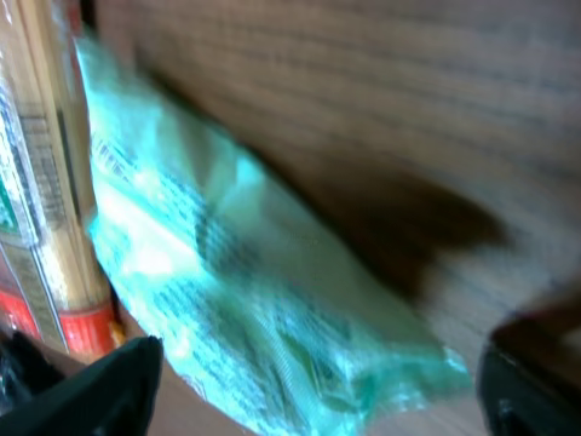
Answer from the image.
How far left or right should I steer the arm to line up with the teal packet (centimetres)? Just the number. Use signs: + is right.
-0.4
What's the range from the camera to the teal packet (centimetres)? Just the number.
9.1
